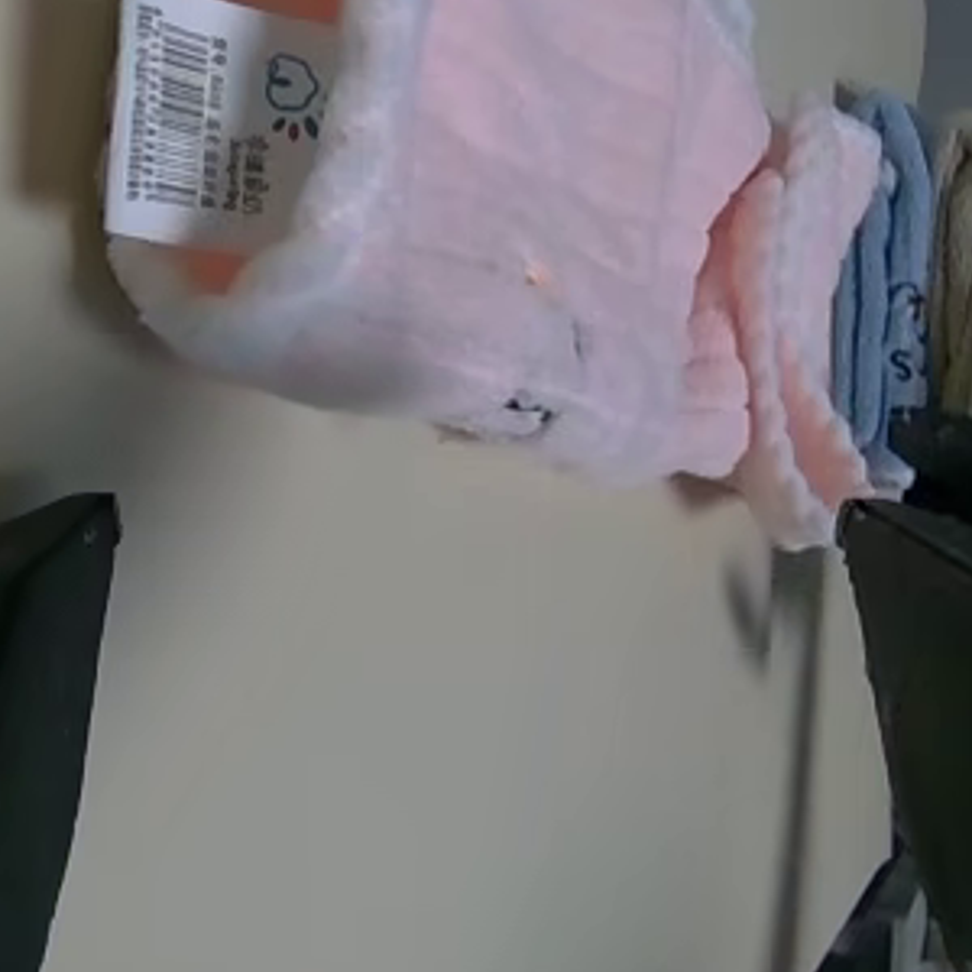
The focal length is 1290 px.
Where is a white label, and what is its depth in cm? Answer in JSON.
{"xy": [218, 115], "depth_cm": 14.0}
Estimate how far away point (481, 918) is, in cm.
23.8
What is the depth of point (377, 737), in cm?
19.8
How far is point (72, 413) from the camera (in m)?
0.14
